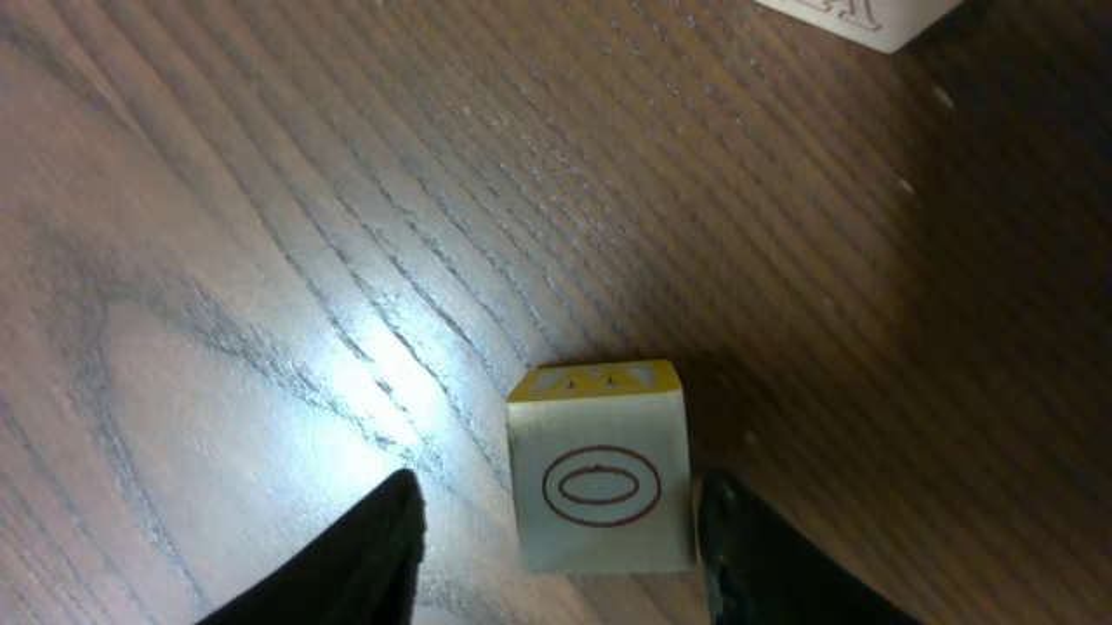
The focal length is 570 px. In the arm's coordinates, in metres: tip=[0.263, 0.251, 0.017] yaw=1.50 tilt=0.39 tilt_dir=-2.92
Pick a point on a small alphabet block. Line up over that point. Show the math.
Small alphabet block: pixel (596, 424)
Where the gripper would land: (549, 516)
Offset right in the image ≈ 0.008 m
Offset up in the image ≈ 0.017 m
Image right, in the arm's axes = (cos(yaw), sin(yaw)) = (cos(1.50), sin(1.50)) = (0.071, 0.997)
Image up, in the arm's axes = (-sin(yaw), cos(yaw)) = (-0.997, 0.071)
Move = offset right × image right + offset up × image up = 0.008 × (0.071, 0.997) + 0.017 × (-0.997, 0.071) = (-0.016, 0.009) m
Goal = tip + move = (0.263, 0.251) + (-0.016, 0.009) = (0.247, 0.260) m
Distance to move = √((-0.016)² + 0.009²) = 0.018 m
Lined up already (within 0.02 m)? 0.018 < 0.02, so yes
